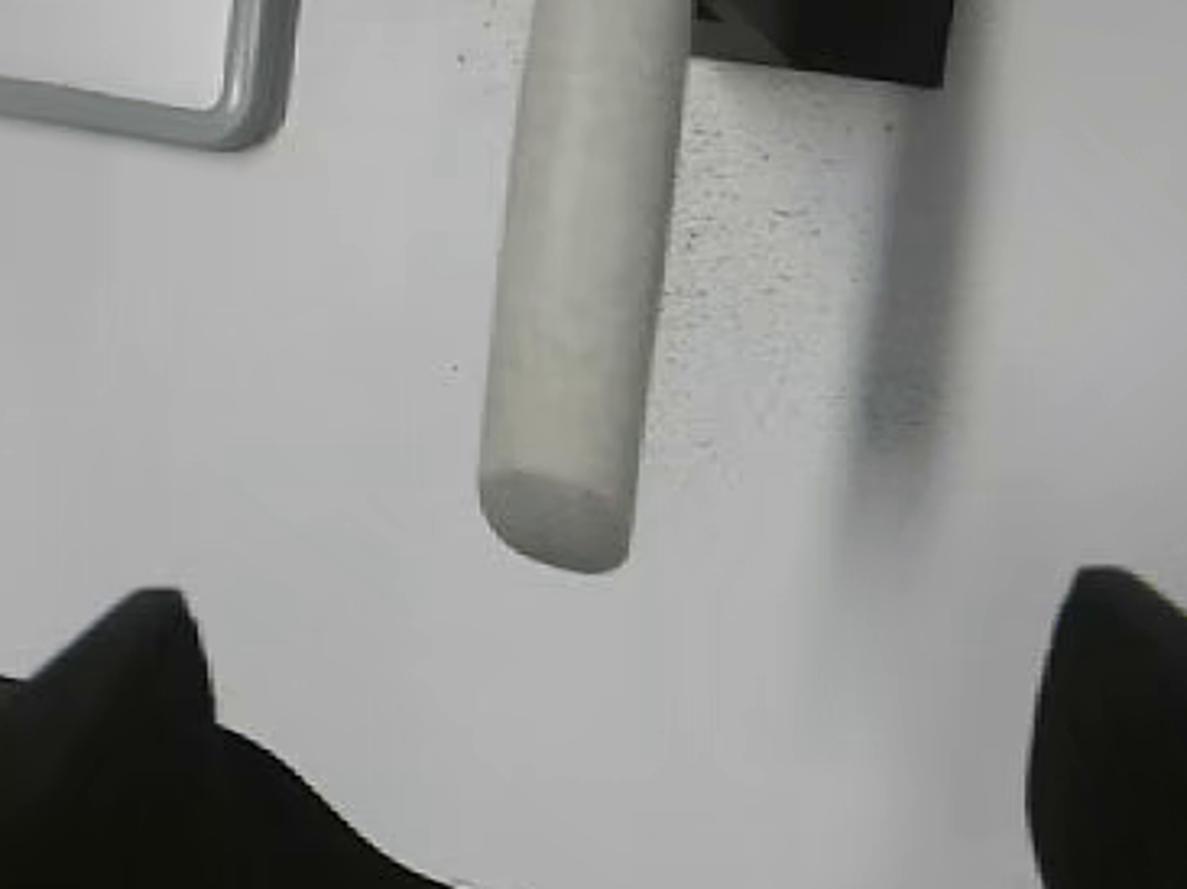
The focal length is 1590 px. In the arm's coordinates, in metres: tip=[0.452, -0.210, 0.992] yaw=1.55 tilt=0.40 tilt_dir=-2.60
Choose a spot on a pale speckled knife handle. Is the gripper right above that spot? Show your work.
Pale speckled knife handle: at (598, 121)
Going straight down, the gripper lands at: (833, 407)
Gap right in the picture ≈ -0.017 m
Gap up in the picture ≈ 0.049 m
Picture right, in the arm's axes = (cos(yaw), sin(yaw)) = (cos(1.55), sin(1.55)) = (0.021, 1.000)
Picture up, in the arm's axes = (-sin(yaw), cos(yaw)) = (-1.000, 0.021)
Move = gap right × picture right + gap up × picture up = -0.017 × (0.021, 1.000) + 0.049 × (-1.000, 0.021) = (-0.049, -0.016) m
New position = tip + move = (0.452, -0.210) + (-0.049, -0.016) = (0.403, -0.226) m
Length of the move = √((-0.049)² + (-0.016)²) = 0.052 m
Lined up (within 0.02 m)? 0.052 ≥ 0.02, so no
